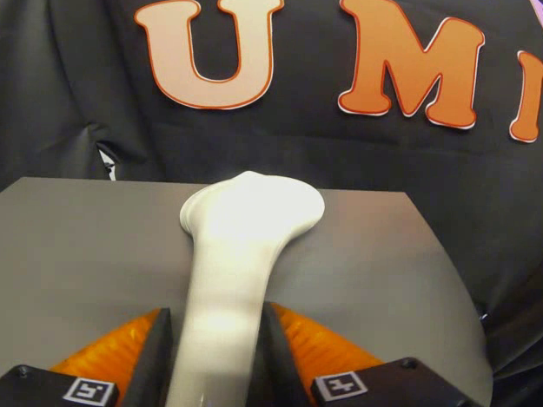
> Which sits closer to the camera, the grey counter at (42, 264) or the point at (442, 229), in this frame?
the grey counter at (42, 264)
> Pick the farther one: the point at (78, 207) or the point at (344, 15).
the point at (344, 15)
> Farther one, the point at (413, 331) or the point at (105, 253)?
the point at (105, 253)
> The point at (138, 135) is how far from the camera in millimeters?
about 747 mm
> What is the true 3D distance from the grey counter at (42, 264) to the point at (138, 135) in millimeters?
about 701 mm
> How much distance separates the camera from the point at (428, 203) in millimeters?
about 639 mm
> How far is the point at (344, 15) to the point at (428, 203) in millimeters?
about 539 mm
